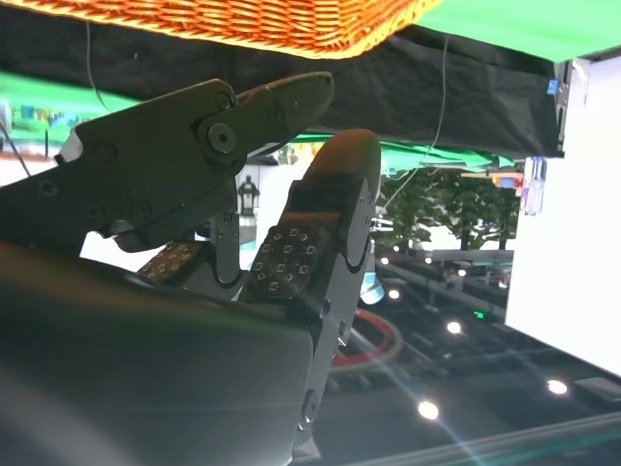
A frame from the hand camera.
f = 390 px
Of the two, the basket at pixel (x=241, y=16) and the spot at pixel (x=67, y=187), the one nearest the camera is the spot at pixel (x=67, y=187).
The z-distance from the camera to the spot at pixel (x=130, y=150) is 7.1cm.
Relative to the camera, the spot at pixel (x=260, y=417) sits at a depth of 6.3cm.
